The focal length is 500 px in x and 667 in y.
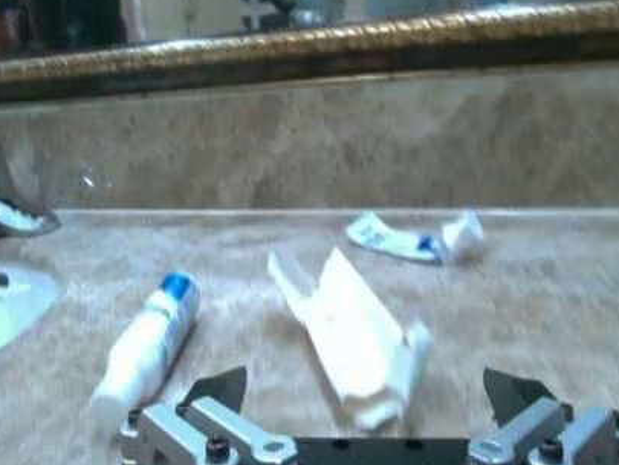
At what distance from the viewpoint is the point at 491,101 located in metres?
0.562

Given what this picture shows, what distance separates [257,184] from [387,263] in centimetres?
23.7

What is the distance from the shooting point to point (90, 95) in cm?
74.3

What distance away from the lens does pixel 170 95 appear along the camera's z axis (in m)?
0.698

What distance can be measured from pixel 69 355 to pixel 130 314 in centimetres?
6.5

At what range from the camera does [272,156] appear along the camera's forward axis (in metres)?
0.665

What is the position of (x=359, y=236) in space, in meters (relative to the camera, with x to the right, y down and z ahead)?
(0.059, 0.003, 0.567)

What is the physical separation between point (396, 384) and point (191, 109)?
478 mm

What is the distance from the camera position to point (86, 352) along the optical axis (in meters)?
0.442

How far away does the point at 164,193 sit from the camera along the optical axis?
28.74 inches

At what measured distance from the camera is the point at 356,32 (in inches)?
23.14

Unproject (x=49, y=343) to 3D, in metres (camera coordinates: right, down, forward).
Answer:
(-0.233, 0.075, 0.463)

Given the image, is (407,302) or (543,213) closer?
(407,302)

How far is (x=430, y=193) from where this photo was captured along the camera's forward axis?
0.606 metres

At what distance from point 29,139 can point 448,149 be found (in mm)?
632

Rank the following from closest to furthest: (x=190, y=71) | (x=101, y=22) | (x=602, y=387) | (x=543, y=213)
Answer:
1. (x=602, y=387)
2. (x=543, y=213)
3. (x=190, y=71)
4. (x=101, y=22)

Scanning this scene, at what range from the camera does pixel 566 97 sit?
535mm

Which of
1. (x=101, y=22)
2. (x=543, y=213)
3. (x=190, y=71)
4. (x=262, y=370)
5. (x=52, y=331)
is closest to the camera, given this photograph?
(x=262, y=370)

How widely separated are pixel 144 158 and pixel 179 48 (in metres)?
0.138

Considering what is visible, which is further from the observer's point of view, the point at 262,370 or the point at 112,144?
the point at 112,144

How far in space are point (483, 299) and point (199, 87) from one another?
0.436m

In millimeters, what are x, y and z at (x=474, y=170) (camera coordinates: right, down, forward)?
(198, -56, 583)
